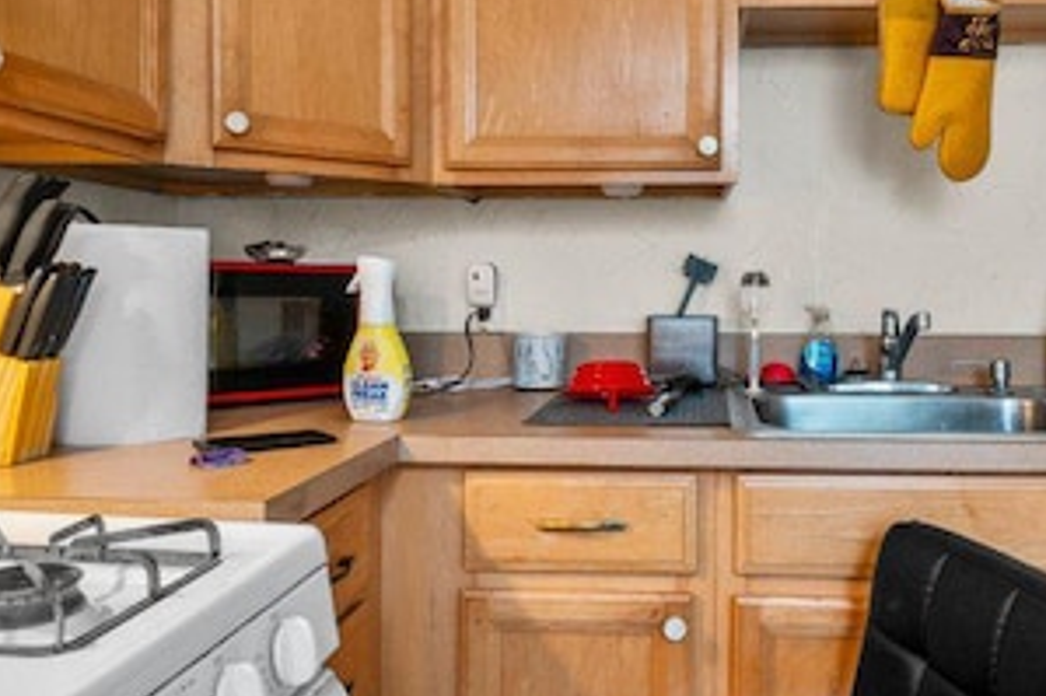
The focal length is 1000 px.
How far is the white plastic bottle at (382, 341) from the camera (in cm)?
158.9
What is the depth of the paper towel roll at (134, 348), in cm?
141.5
